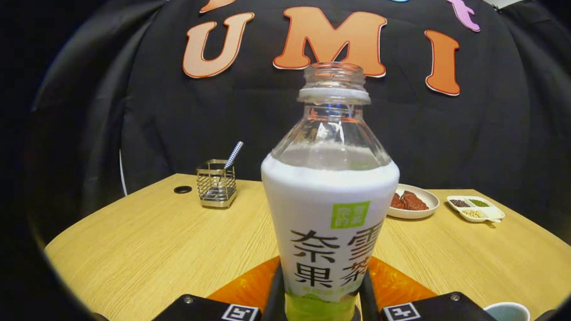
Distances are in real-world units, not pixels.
Could you work out the distance between the spot at pixel column 372, row 63 and the spot at pixel column 318, row 266? Answer: About 64.8 cm
By what amount is the spot at pixel column 372, row 63 deeper than the spot at pixel column 318, row 266? Answer: About 44.9 cm
How far away from the viewer does the spot at pixel column 161, row 119 sit? Answer: About 69.2 cm
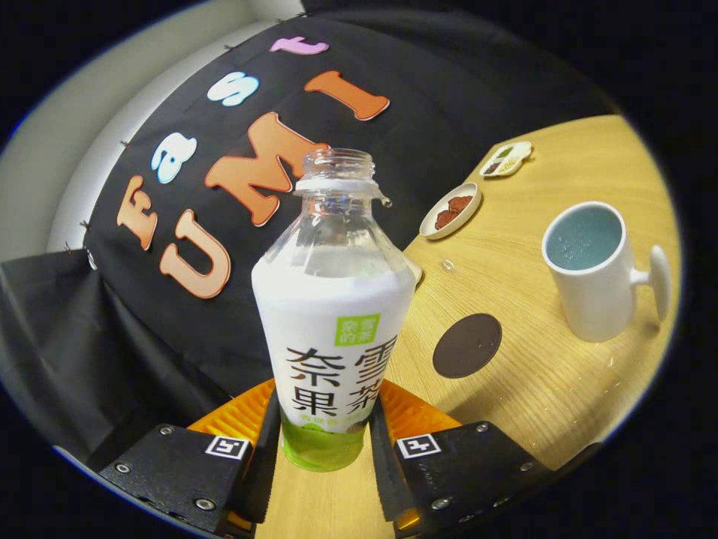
Could you work out the distance between the spot at pixel column 171, row 371 and the spot at pixel column 494, row 310? Answer: About 101.6 cm
How far away from the viewer does the spot at pixel column 167, row 227 sit? Answer: About 70.4 cm
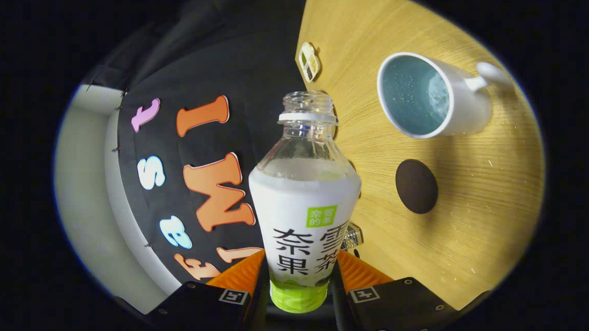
Could you work out the distance between the spot at pixel column 265, row 177 and the spot at pixel column 308, row 52? Answer: About 53.8 cm
How far away from the viewer does the spot at pixel column 380, row 236 sit? Answer: About 34.9 cm
